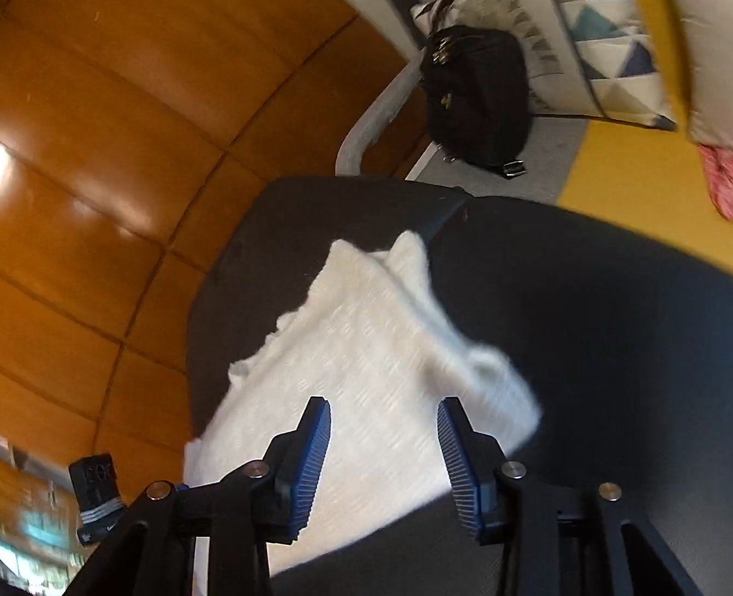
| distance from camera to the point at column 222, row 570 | 4.4 centimetres. |
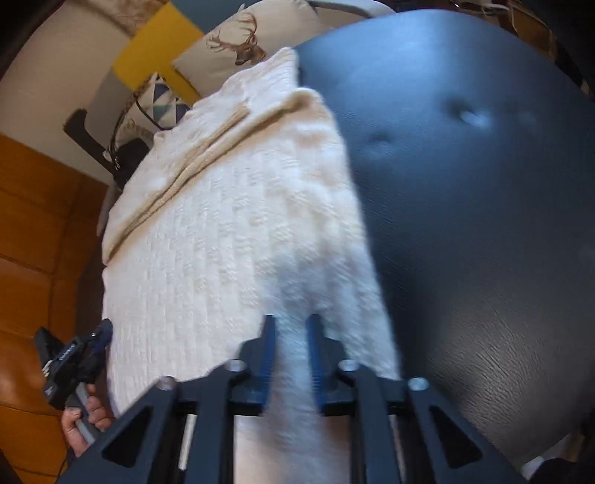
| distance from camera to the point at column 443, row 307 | 8.9 centimetres. |
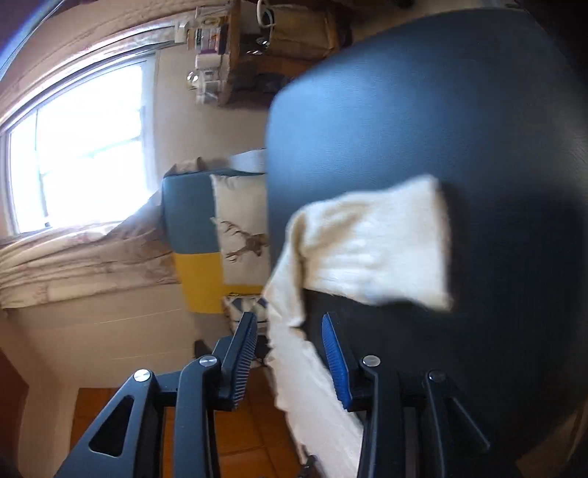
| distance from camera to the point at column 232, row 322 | 108.3 centimetres. |
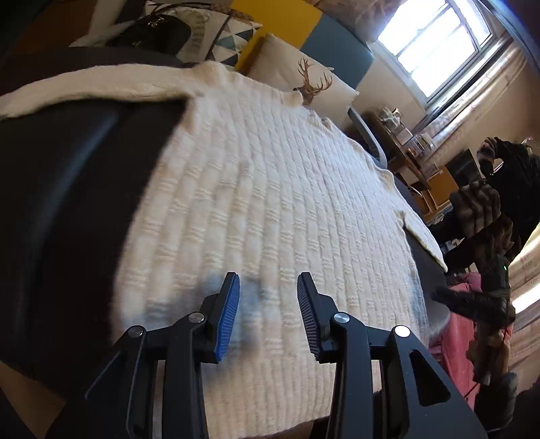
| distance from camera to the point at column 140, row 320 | 9.3 centimetres. |
